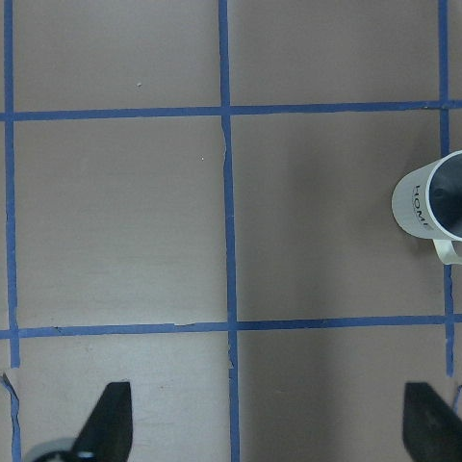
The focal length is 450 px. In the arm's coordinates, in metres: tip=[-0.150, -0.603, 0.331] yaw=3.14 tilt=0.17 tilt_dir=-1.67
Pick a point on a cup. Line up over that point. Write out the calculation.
Cup: at (459, 197)
Going straight down, the gripper lands at: (239, 302)
Error right in the image ≈ 0.238 m
Error up in the image ≈ 0.108 m
Image right, in the arm's axes = (cos(yaw), sin(yaw)) = (cos(3.14), sin(3.14)) = (-1.000, 0.002)
Image up, in the arm's axes = (-sin(yaw), cos(yaw)) = (-0.002, -1.000)
Move = error right * image right + error up * image up = 0.238 * (-1.000, 0.002) + 0.108 * (-0.002, -1.000) = (-0.238, -0.108) m
New position = tip + move = (-0.150, -0.603) + (-0.238, -0.108) = (-0.388, -0.711) m
Distance to move = sqrt((-0.238)^2 + (-0.108)^2) = 0.261 m
Lined up to begin with (within 0.02 m)? 0.261 >= 0.02, so no
